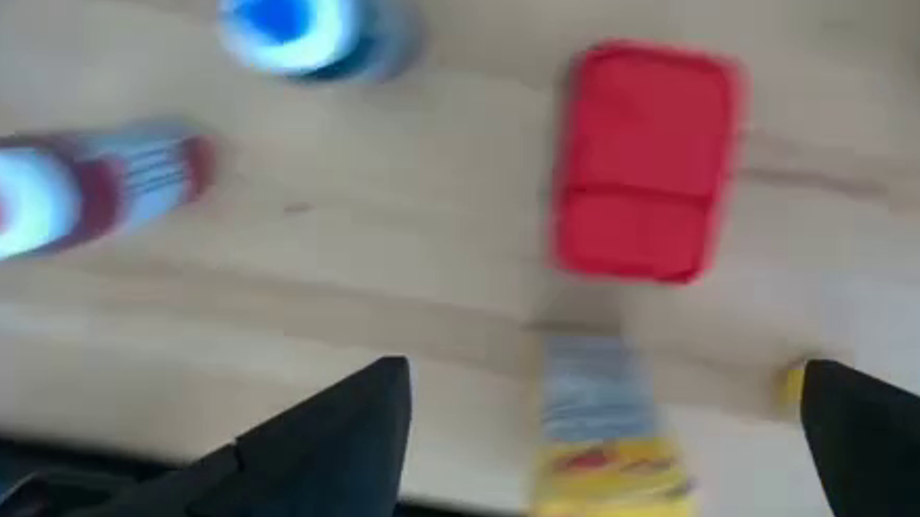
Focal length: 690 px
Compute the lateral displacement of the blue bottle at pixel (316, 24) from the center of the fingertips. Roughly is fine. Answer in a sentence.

Lining my fingers up with the blue bottle at pixel (316, 24) takes a sideways move of 3 inches left.

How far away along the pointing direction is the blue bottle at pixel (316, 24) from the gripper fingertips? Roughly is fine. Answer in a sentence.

The blue bottle at pixel (316, 24) lies ahead of the gripper tips, along the gripper axis, by 3 inches.

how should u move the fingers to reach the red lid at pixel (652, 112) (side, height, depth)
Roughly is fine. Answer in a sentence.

For the tool tip to get to the red lid at pixel (652, 112), move it 1 inch right, 1 inch up and 4 inches forward.

